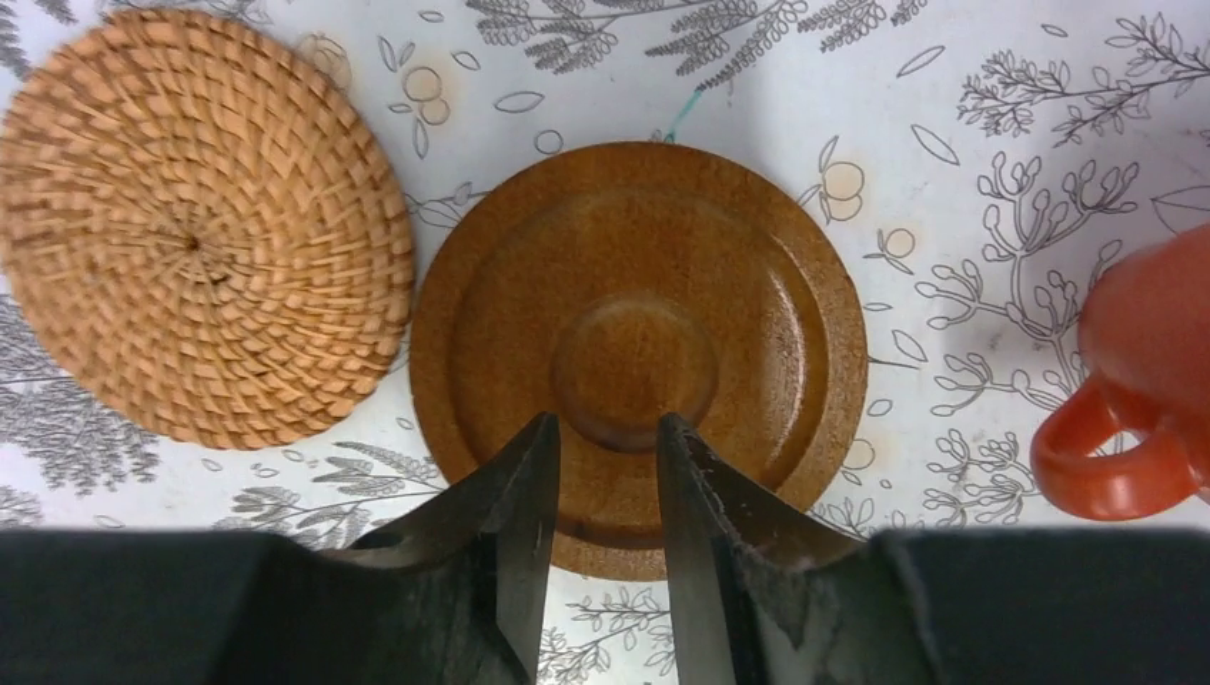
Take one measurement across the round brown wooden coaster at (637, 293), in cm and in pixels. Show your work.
Real size ≈ 10.9 cm
Edge pixels: (433, 451), (836, 256)
Size in pixels = √((836 − 433)² + (451 − 256)²) = 448 px
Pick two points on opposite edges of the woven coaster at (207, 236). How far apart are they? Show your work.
Real size ≈ 10.7 cm
Edge pixels: (40, 68), (366, 394)
Size in pixels = √((366 − 40)² + (394 − 68)²) = 461 px
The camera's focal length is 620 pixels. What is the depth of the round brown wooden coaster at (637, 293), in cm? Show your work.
Distance = focal length × real size ÷ size in pixels = 620 × 10.9 ÷ 448 = 15.1 cm
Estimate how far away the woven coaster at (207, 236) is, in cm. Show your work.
Distance = focal length × real size ÷ size in pixels = 620 × 10.7 ÷ 461 = 14.4 cm
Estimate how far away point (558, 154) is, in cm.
13.6
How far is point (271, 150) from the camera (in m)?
0.145
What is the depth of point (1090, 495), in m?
0.109
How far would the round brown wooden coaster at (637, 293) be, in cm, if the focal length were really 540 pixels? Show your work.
Distance = focal length × real size ÷ size in pixels = 540 × 10.9 ÷ 448 = 13.1 cm
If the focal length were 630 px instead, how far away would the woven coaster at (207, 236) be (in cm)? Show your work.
Distance = focal length × real size ÷ size in pixels = 630 × 10.7 ÷ 461 = 14.6 cm
